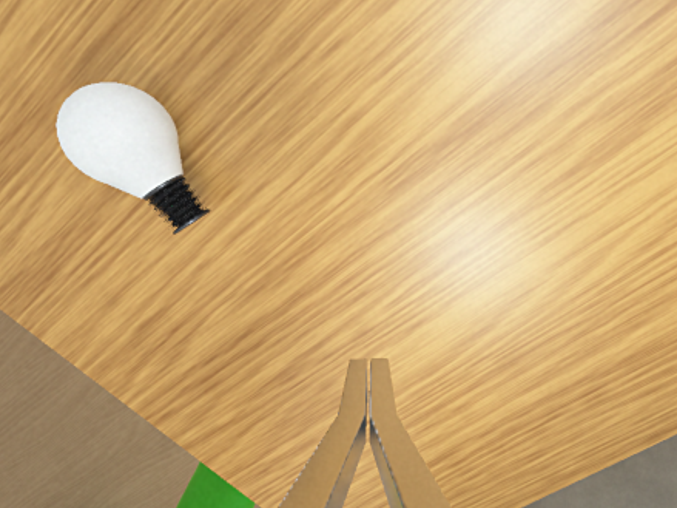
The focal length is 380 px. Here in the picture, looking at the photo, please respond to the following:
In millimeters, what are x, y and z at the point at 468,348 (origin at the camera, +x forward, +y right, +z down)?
(279, 101, 72)

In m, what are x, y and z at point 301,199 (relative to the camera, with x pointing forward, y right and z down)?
(0.252, -0.022, -0.036)

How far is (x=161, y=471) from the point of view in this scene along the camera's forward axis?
1414 millimetres

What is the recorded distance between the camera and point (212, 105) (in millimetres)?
236

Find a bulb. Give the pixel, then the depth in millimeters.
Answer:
(128, 147), 202 millimeters

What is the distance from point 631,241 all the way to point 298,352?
25.1 cm

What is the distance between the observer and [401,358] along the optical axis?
29.0cm

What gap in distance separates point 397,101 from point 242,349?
0.702 feet

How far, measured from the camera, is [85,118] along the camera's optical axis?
7.70 inches

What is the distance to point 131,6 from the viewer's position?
0.222 meters

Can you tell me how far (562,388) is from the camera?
0.928 feet

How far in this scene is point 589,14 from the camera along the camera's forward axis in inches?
7.41

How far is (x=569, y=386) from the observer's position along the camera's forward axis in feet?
0.924
